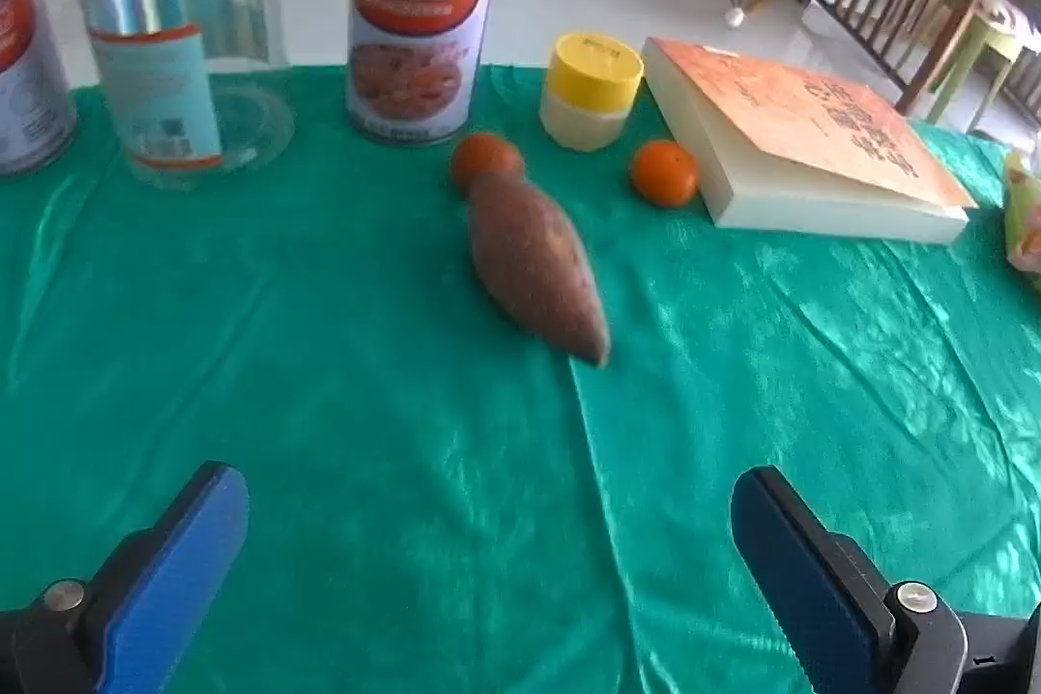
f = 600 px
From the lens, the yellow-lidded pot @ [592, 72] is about 26.1 centimeters away.
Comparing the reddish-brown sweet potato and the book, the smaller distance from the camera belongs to the reddish-brown sweet potato.
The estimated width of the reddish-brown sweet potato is 3.8 centimeters.
